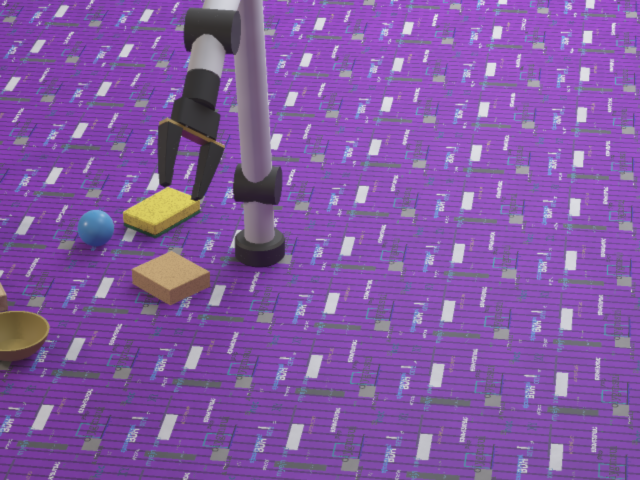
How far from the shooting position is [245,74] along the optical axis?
2.826m

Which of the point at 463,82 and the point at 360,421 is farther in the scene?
the point at 463,82

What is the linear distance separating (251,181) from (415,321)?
0.329 metres

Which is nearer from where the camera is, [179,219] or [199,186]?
[199,186]

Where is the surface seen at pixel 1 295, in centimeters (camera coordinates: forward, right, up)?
(287.9, -46.9, -8.2)

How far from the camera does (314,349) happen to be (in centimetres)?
279.2

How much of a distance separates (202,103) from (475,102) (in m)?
1.067

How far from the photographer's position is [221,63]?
256.1cm

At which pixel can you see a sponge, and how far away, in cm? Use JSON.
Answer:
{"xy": [161, 212], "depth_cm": 309.9}

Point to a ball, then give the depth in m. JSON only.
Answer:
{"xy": [95, 228], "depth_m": 3.024}

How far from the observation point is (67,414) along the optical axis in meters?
2.656

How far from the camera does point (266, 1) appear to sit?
392.4cm

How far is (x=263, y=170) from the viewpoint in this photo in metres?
2.927

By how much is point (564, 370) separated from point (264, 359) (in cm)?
42.2

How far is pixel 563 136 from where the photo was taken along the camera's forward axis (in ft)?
11.085

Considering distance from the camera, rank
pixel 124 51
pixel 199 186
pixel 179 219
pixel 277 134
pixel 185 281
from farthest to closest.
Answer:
1. pixel 124 51
2. pixel 277 134
3. pixel 179 219
4. pixel 185 281
5. pixel 199 186

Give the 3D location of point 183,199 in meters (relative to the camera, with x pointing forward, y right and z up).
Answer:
(3.137, -0.219, 0.065)

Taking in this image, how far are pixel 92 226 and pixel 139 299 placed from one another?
0.173 metres

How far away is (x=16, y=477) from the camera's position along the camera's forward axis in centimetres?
253.1
